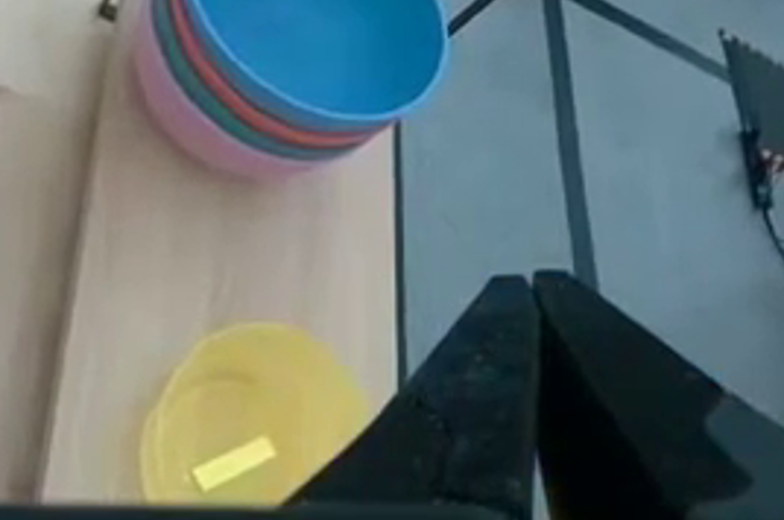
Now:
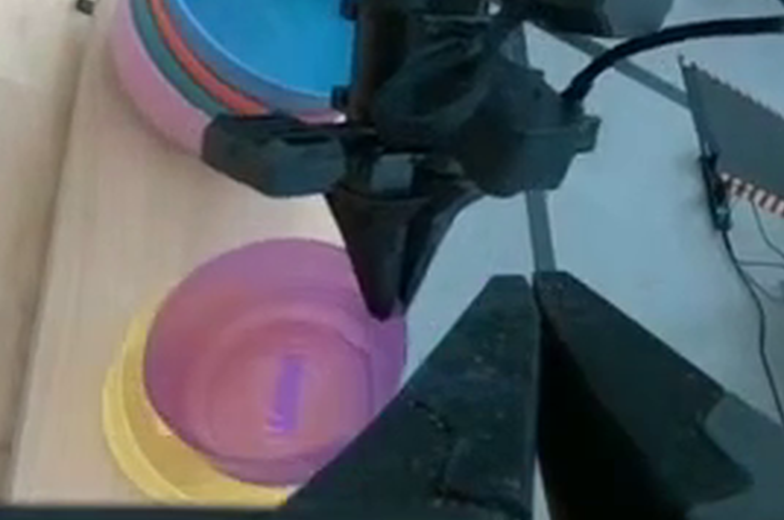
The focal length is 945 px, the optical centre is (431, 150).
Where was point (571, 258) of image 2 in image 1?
[607, 237]
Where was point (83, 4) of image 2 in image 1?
[106, 10]
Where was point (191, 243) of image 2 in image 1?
[221, 270]
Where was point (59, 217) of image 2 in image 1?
[82, 247]
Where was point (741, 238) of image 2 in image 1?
[783, 216]
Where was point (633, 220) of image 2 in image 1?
[672, 200]
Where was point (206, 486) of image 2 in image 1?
out of view
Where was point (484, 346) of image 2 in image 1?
on the gripper
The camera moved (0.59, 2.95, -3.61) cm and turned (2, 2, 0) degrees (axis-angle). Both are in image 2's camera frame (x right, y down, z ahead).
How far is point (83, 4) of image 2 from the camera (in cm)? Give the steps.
Match in image 1: (106, 10)
Lens distortion: small
With the camera's turn undone = (106, 10) rotated by (-2, -2, 0) degrees = (70, 42)
Disparity in y = 42 - 4 = 38 px
Pixels from centre = 42 - 150 = -108 px
Depth = (focal length × move down - pixels from centre × move ahead) / disparity = (945 × 2.95 - (-108) × (-3.61)) / 38 = (2787.75 - 389.88) / 38 = 2397.87 / 38 = 63.1 cm
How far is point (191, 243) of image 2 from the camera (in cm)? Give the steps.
Match in image 1: (221, 270)
Lens distortion: small
With the camera's turn undone = (221, 270) rotated by (-2, -2, 0) degrees = (185, 305)
Disparity in y = 305 - 243 = 62 px
Pixels from centre = 305 - 150 = 155 px
Depth = (focal length × move down - pixels from centre × move ahead) / disparity = (945 × 2.95 - 155 × (-3.61)) / 62 = (2787.75 - (-559.55)) / 62 = 3347.3 / 62 = 54.0 cm
